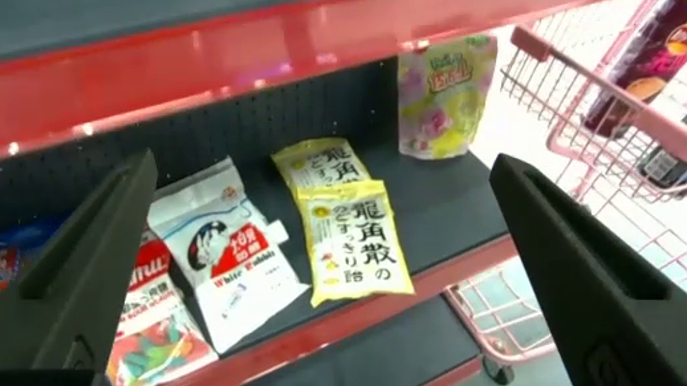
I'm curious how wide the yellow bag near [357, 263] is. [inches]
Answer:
4.9
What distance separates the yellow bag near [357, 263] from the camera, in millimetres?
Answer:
575
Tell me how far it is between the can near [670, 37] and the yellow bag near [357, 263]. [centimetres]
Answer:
48.8
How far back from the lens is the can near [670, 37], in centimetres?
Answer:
54.4
